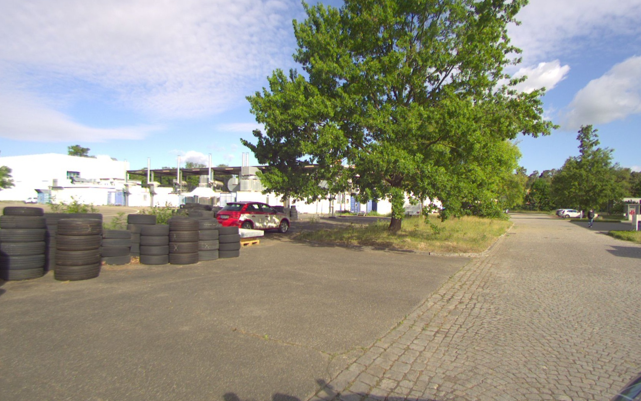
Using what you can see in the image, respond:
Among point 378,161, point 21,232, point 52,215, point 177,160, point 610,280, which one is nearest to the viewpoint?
point 21,232

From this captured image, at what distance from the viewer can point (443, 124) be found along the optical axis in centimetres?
1128

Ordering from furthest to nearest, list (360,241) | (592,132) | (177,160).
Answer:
(177,160) > (592,132) > (360,241)

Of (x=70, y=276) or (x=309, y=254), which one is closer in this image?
(x=70, y=276)

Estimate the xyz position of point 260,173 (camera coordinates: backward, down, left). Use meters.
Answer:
(-13.47, -0.91, 2.11)

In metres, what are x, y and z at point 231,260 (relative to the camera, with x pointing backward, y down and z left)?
(-9.40, 1.43, 2.19)

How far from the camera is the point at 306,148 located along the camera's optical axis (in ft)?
38.1

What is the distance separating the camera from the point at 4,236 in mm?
6429

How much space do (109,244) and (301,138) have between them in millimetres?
7090

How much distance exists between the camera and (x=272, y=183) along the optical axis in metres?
13.1

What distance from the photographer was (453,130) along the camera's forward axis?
10958 millimetres

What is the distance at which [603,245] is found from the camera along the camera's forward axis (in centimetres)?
1565

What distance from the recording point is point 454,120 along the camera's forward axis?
10.7 meters

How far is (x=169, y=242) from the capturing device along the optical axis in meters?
9.04

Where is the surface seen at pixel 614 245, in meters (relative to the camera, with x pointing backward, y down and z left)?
(-15.43, 1.76, -11.87)

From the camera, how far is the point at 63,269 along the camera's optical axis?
260 inches

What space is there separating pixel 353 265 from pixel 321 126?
19.4 feet

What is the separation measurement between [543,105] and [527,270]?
257 inches

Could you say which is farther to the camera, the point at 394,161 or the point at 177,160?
the point at 177,160

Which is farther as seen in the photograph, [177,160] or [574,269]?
[177,160]

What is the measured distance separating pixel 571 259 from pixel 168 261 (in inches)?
438

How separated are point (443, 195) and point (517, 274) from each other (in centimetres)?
307

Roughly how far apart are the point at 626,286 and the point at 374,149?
6.90 m
